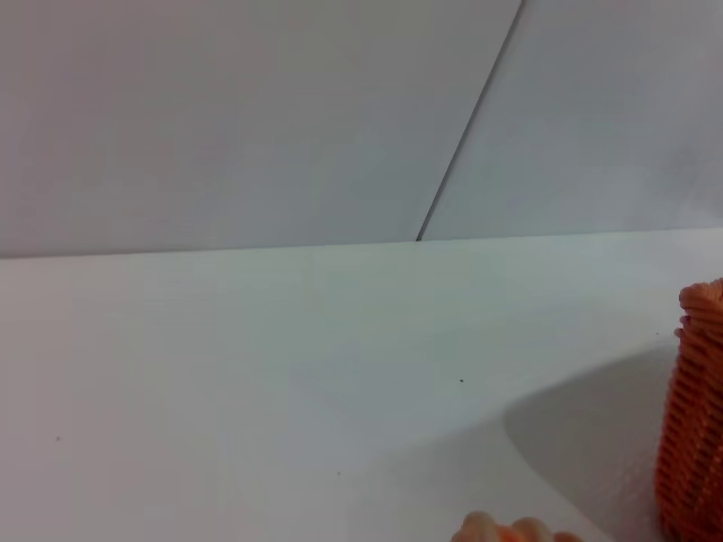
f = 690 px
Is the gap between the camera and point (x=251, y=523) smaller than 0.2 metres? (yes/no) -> No
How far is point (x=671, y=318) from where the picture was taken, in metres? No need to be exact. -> It's roughly 0.65 metres from the lens.
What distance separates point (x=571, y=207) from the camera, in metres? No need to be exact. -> I'd estimate 0.69 metres.
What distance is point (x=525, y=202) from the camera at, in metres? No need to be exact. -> Its depth is about 0.65 metres.
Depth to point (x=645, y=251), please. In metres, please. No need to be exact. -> Somewhere near 0.80 metres.
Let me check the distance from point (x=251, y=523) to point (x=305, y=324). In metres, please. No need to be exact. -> About 0.16 metres.
